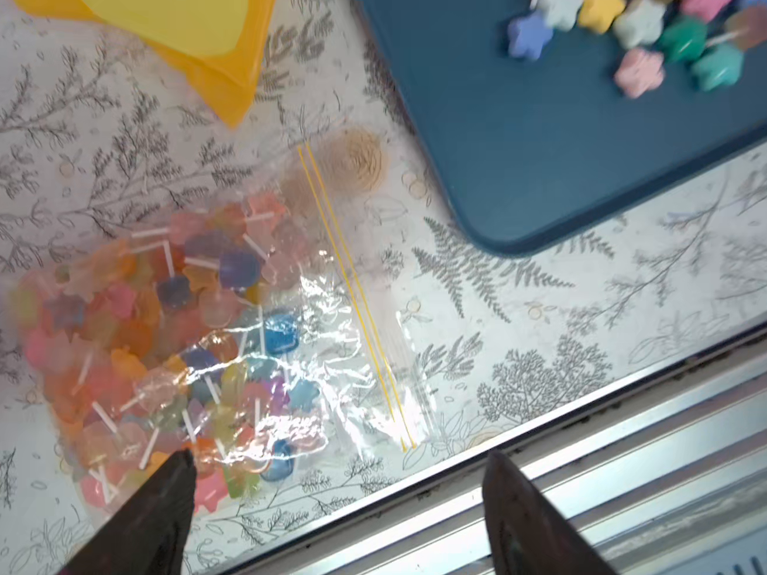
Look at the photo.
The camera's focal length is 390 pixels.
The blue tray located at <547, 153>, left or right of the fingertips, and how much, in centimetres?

Roughly 12.0 centimetres right.

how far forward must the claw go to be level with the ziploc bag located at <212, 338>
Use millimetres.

About 115 millimetres.

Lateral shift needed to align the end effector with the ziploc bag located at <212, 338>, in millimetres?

Maybe 74 millimetres left.

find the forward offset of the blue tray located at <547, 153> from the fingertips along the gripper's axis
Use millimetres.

That'd be 164 millimetres.

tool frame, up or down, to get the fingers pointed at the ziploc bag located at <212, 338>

It's down.

